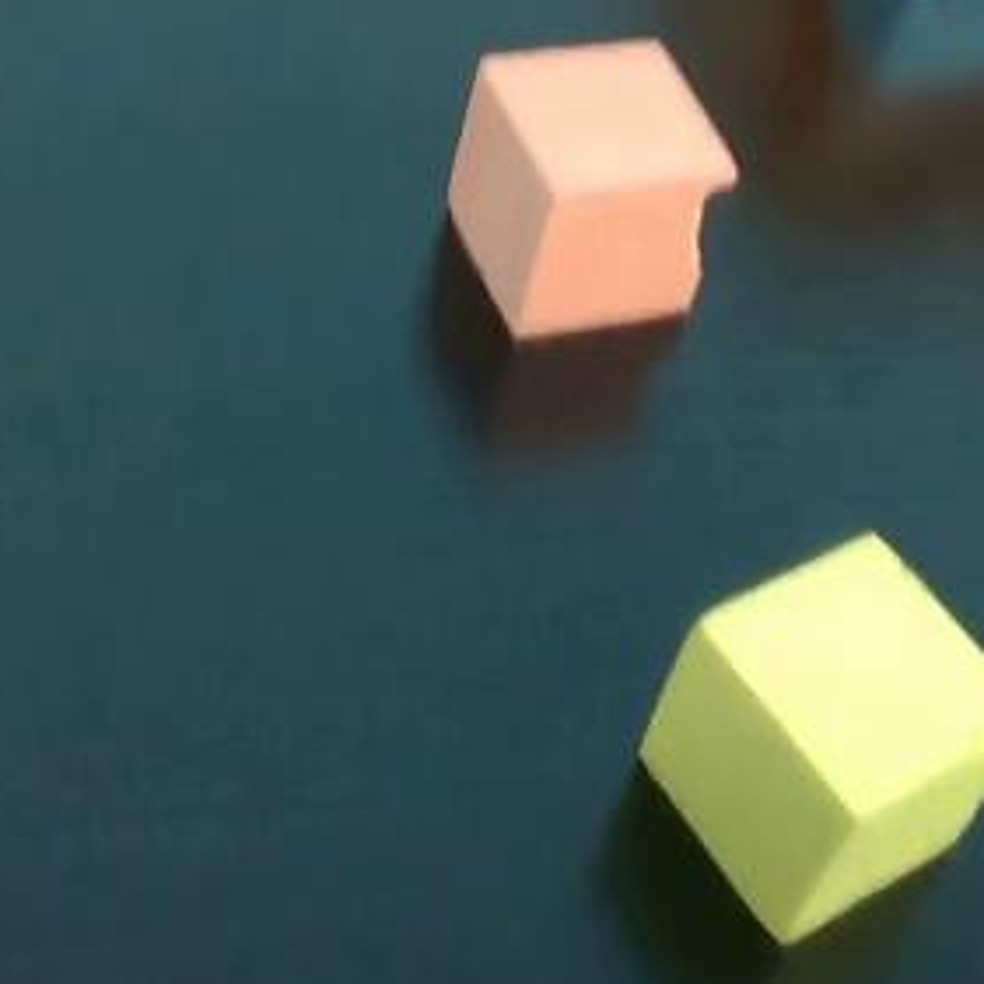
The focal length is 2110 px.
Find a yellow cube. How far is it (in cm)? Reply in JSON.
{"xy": [838, 726], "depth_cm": 29.5}
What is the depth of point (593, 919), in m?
0.306
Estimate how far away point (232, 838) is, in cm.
30.3
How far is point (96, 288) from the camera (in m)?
0.375
